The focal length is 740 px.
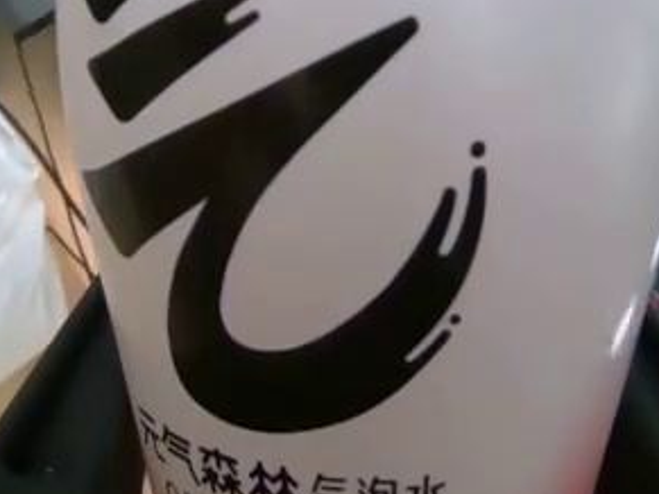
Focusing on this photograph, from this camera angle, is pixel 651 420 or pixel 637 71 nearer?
pixel 637 71

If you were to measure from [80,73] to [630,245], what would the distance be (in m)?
0.055

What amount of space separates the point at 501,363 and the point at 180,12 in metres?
0.043

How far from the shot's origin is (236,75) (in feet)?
0.204

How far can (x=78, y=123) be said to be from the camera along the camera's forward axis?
2.90 inches

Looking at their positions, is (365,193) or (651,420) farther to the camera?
(651,420)

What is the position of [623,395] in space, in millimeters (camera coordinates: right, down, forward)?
(35, 18, 90)

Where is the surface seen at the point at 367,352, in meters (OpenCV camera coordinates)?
(0.004, 0.010, 0.068)

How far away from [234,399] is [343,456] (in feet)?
0.040

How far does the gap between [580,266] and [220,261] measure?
0.108ft

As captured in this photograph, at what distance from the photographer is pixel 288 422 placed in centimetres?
7.3

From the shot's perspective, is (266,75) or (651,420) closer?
(266,75)

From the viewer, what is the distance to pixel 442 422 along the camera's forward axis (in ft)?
0.235

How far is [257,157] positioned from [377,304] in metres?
0.017

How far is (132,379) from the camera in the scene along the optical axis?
8.3cm

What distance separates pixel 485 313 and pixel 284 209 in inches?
0.81

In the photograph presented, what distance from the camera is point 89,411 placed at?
0.086 meters

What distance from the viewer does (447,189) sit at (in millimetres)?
63

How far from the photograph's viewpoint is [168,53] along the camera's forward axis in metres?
0.064

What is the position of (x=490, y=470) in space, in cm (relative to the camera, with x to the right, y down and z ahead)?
(1.6, 2.3, 7.5)

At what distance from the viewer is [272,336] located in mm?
70
